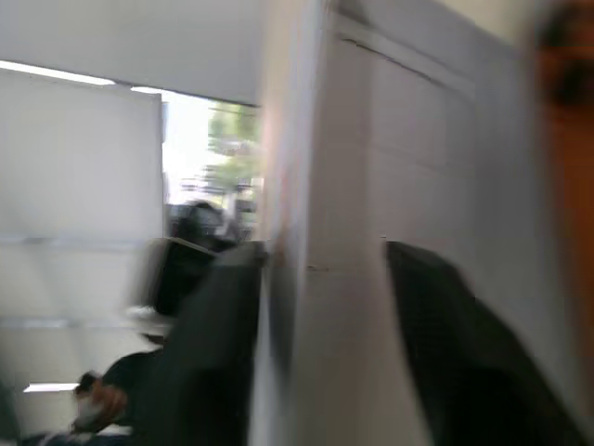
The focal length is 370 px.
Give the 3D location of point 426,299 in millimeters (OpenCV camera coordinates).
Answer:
(27, 15, 73)

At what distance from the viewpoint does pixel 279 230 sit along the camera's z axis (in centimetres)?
9.9

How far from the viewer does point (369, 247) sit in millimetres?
96

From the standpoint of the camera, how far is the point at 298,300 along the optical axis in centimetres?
8.1

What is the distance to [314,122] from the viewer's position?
10.0 cm

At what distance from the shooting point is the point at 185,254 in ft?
0.63

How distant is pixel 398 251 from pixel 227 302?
0.137 ft

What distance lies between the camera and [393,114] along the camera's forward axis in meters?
0.12

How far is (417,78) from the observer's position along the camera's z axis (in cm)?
12.4

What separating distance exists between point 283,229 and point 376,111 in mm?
48

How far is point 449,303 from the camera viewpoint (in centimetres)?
6.9

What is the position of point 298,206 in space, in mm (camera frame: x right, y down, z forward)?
(2, -4, 92)

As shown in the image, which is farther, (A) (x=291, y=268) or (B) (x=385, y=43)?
(B) (x=385, y=43)

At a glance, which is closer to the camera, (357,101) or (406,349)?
(406,349)

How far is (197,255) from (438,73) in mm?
141

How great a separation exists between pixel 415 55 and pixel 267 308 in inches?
3.89

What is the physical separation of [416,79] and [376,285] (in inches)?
2.96

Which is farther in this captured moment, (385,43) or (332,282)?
(385,43)

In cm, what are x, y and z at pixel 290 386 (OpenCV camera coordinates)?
(0.0, 3.2, 7.2)

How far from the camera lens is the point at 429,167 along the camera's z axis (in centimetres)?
11.7

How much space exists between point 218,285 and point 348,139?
0.187ft
